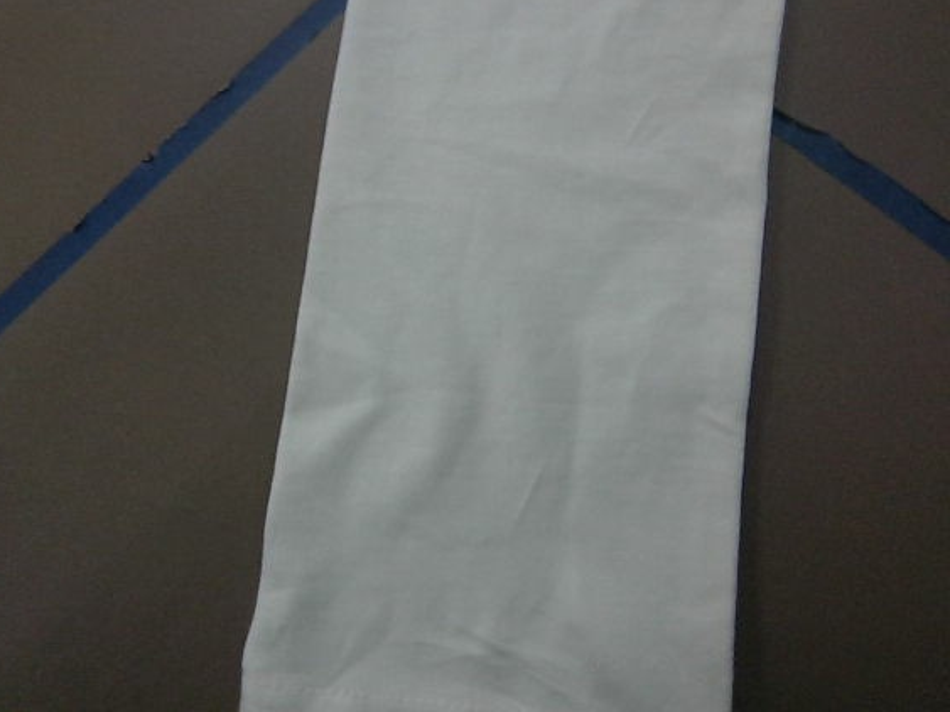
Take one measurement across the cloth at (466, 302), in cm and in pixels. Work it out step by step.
Actual size ≈ 12.1 cm
Opposite edges: (305, 290), (754, 325)
Size in pixels = √((754 − 305)² + (325 − 290)²) = 450 px
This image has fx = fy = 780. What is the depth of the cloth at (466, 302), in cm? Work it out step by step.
Distance from the camera = focal length × actual size ÷ size in pixels = 780 × 12.1 ÷ 450 = 21.0 cm
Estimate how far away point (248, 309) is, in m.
0.222
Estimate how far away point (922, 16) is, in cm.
21.9
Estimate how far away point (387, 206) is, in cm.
22.3
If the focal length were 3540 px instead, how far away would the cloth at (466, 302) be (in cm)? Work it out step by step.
Distance from the camera = focal length × actual size ÷ size in pixels = 3540 × 12.1 ÷ 450 = 95.2 cm
